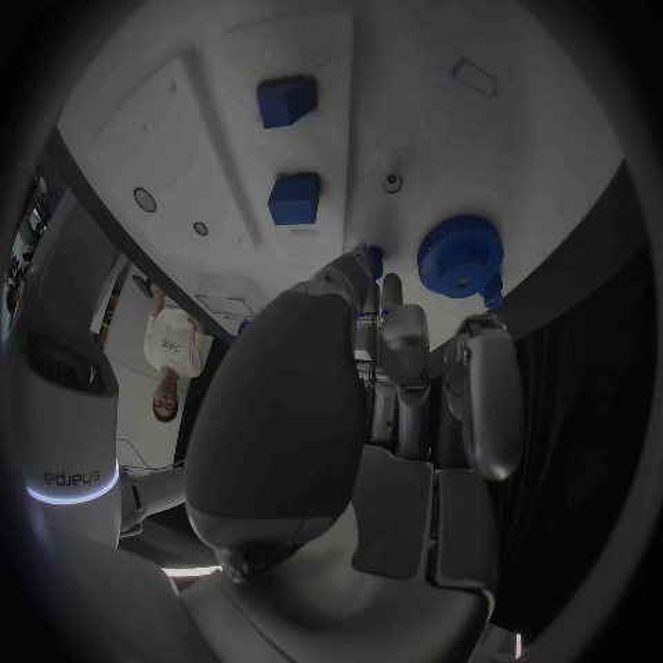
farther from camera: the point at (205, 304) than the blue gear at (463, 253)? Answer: Yep
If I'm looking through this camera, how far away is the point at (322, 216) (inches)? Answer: About 3.9 inches
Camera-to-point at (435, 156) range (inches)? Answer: About 2.6 inches
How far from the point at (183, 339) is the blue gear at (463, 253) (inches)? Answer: About 52.0 inches
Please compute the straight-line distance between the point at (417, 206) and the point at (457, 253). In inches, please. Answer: About 1.3 inches
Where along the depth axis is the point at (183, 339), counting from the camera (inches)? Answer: About 36.6 inches
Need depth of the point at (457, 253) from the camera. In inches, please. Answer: About 3.7 inches
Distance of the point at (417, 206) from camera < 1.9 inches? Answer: Nope
